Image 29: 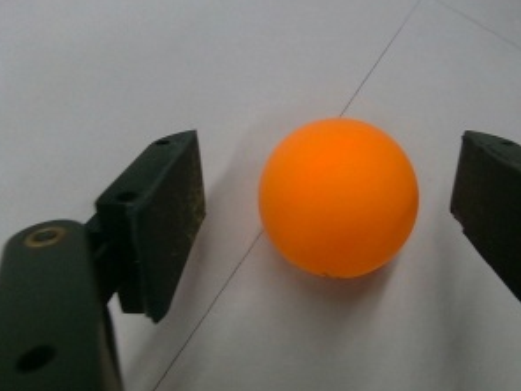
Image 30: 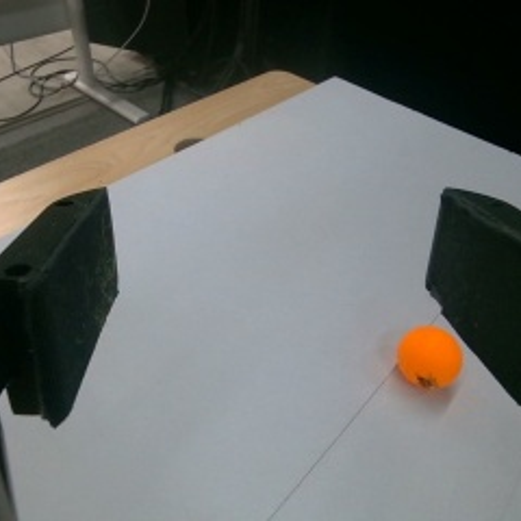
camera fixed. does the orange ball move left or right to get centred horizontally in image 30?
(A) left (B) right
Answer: A
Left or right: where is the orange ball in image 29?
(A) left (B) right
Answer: B
